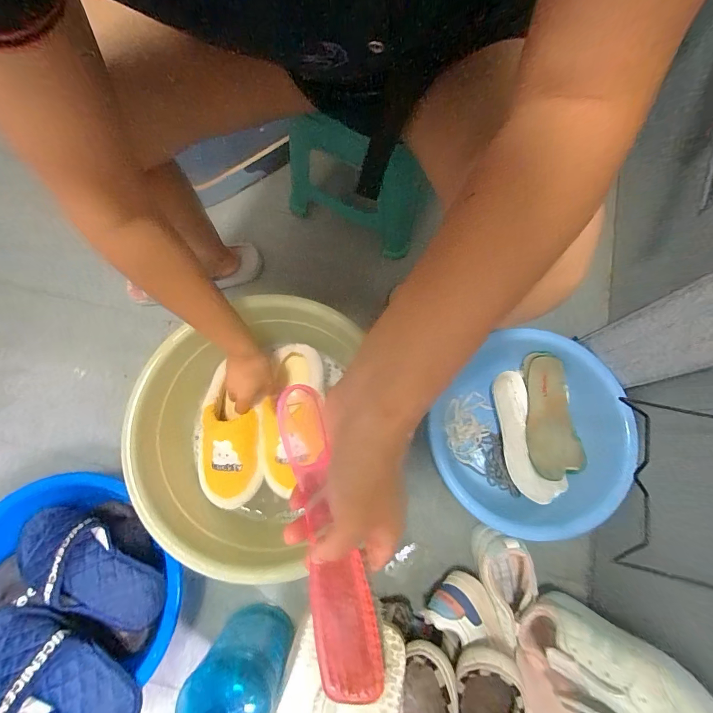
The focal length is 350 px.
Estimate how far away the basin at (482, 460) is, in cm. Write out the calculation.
Edges: (533, 328), (533, 542)
Real span across the view ≈ 38.7 cm
Span in the image = 542 - 328 = 214 px
Distance from the camera = focal length * real span / span in the image = 350 * 38.7 / 214 = 63.3 cm
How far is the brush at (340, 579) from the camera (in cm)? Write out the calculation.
Edges: (304, 385), (358, 704)
Real span across the view ≈ 21.1 cm
Span in the image = sqrt((358 - 304)^2 + (704 - 385)^2) = 324 px
Distance from the camera = focal length * real span / span in the image = 350 * 21.1 / 324 = 22.8 cm
